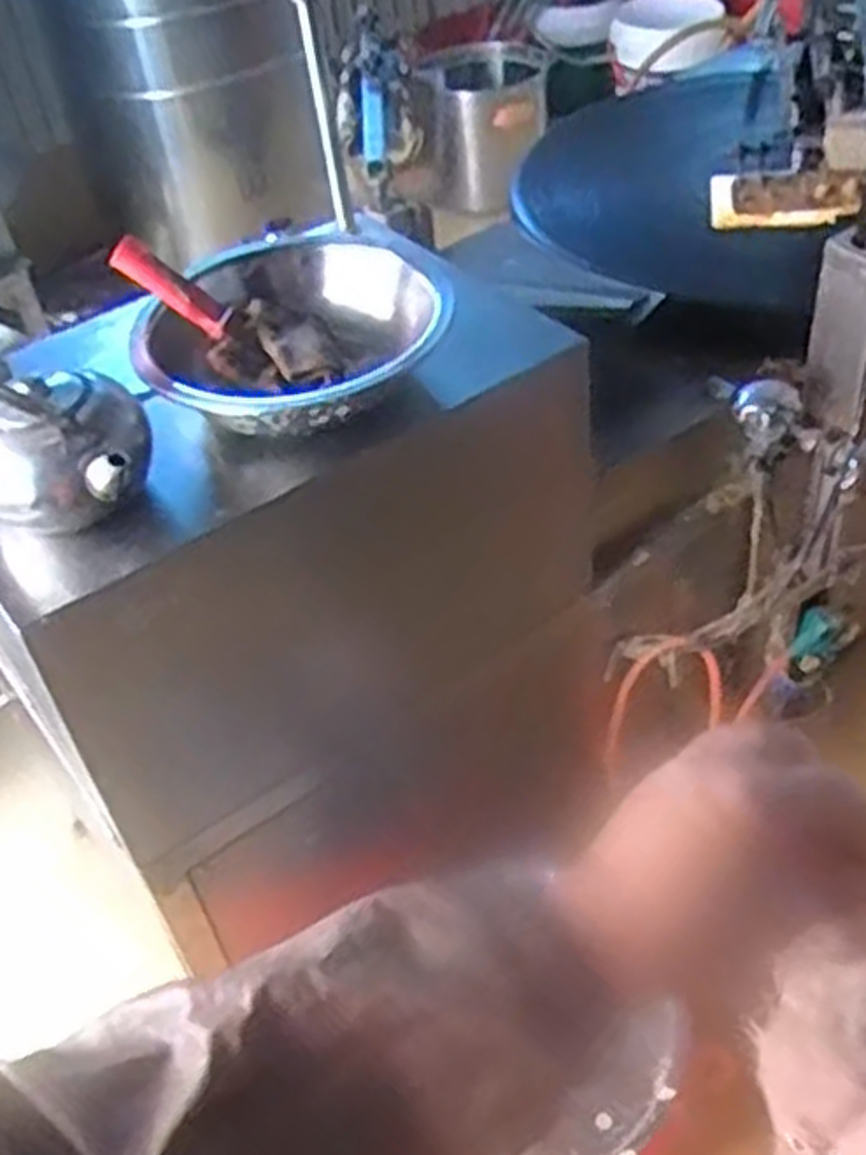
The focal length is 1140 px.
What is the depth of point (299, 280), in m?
0.959
